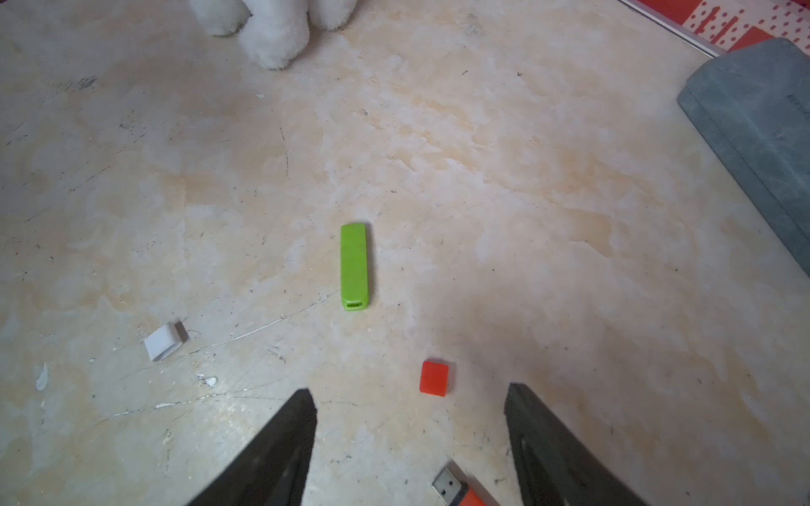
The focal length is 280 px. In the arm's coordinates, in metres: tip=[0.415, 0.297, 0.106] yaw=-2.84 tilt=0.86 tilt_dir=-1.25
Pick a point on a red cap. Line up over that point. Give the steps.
Red cap: pixel (435, 378)
Going straight down, the gripper lands at: (413, 394)
Error right in the image ≈ 0.014 m
Error up in the image ≈ 0.009 m
Image right, in the arm's axes = (cos(yaw), sin(yaw)) = (cos(-2.84), sin(-2.84)) = (-0.955, -0.297)
Image up, in the arm's axes = (-sin(yaw), cos(yaw)) = (0.297, -0.955)
Move = error right * image right + error up * image up = 0.014 * (-0.955, -0.297) + 0.009 * (0.297, -0.955) = (-0.011, -0.013) m
Goal = tip + move = (0.415, 0.297) + (-0.011, -0.013) = (0.404, 0.284) m
Distance to move = sqrt((-0.011)^2 + (-0.013)^2) = 0.017 m
Lined up to begin with (within 0.02 m)? 0.017 < 0.02, so yes
